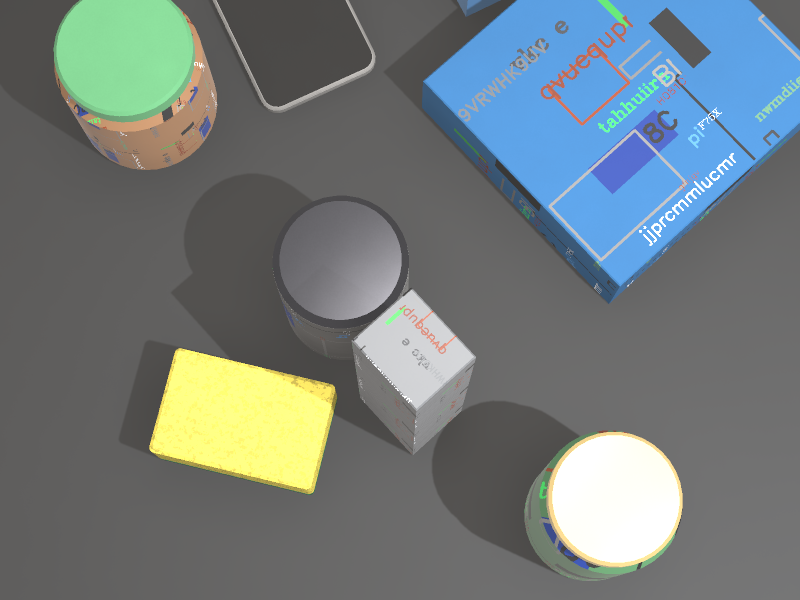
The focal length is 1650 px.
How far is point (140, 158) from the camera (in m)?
0.983
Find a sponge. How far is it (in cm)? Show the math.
Location: (244, 421)
Edges: (162, 401), (326, 441)
Size in pixels = √((326 - 162)² + (441 - 401)²) = 169 px
Real size ≈ 9.7 cm
Depth = focal length × real size / size in pixels = 1650 × 9.7 / 169 = 94.7 cm
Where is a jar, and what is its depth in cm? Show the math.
Location: (604, 506)
Edges: (580, 437), (625, 573)
Size in pixels = √((625 - 580)² + (573 - 437)²) = 143 px
Real size ≈ 7.4 cm
Depth = focal length × real size / size in pixels = 1650 × 7.4 / 143 = 85.4 cm
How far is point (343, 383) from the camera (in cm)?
98.7
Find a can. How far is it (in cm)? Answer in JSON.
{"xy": [339, 271], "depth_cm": 88.8}
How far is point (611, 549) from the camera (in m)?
0.839
